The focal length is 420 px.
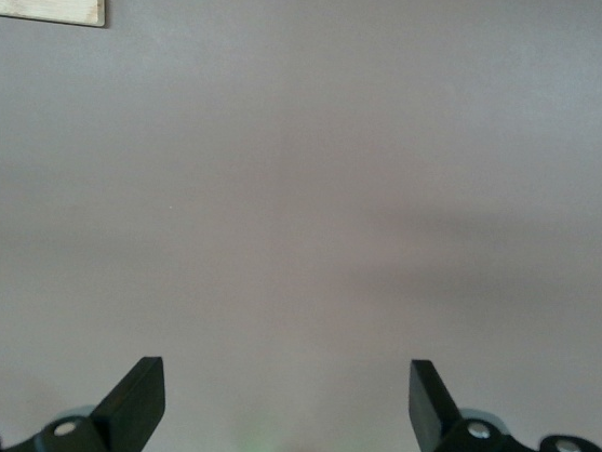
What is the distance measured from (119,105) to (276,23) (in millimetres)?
227

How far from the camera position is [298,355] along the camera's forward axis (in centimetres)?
64.0

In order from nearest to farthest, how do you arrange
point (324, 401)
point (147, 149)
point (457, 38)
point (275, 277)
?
point (457, 38) < point (147, 149) < point (275, 277) < point (324, 401)

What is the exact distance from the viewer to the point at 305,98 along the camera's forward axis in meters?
0.534

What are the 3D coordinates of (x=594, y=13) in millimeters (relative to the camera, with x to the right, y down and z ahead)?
(364, -263, 492)

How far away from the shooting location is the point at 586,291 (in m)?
0.594

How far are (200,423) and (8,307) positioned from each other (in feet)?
1.104

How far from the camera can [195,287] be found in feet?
2.011

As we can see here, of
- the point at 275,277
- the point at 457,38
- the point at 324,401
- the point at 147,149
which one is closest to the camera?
the point at 457,38

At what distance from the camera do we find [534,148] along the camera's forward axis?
0.541 m

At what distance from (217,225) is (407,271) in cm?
27.7

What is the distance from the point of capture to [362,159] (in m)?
0.553

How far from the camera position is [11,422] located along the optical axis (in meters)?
0.687

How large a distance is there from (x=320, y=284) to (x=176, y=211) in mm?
226

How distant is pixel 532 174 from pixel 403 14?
272 mm

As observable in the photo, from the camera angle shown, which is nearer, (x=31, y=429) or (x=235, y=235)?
(x=235, y=235)

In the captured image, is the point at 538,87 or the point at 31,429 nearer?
the point at 538,87

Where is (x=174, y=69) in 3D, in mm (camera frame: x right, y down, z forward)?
(-160, -198, 530)

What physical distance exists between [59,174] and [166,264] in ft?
0.608

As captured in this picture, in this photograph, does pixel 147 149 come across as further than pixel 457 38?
Yes

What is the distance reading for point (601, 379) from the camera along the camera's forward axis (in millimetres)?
634

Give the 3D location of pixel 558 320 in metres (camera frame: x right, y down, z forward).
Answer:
(0.385, 0.142, 0.609)

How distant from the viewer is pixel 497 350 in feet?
2.057
